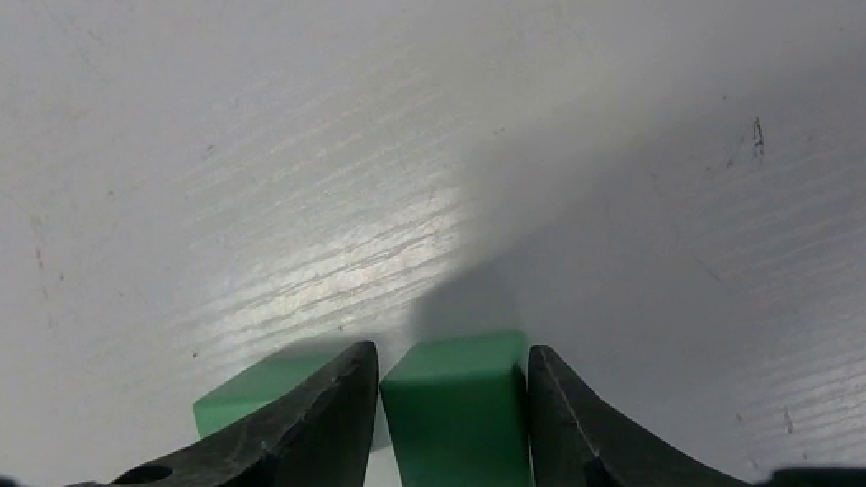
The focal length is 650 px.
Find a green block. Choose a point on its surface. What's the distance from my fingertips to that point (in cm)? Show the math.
Where the fingertips would meet: pixel (449, 360), depth ≈ 14.9 cm
Green block: pixel (454, 397), depth ≈ 13.8 cm
Ahead = object depth − fingertip depth = 13.8 − 14.9 = -1.1 cm
Right of the fingertips ≈ 0.1 cm
Down from the fingertips ≈ 0.6 cm
Straight-line distance = √(ahead² + right² + down²) = √((-1.1)² + 0.1² + 0.6²) = 1.3 cm
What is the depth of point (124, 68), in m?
0.166
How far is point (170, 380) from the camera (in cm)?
18.2
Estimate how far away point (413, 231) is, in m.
0.161
